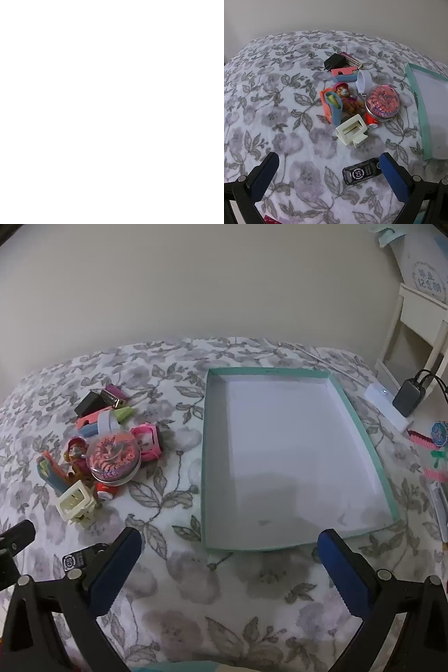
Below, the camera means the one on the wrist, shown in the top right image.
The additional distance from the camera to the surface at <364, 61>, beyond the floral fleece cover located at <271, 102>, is 2.9 in.
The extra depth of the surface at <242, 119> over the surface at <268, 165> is 6.5 in.
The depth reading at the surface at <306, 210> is 6.0 in.
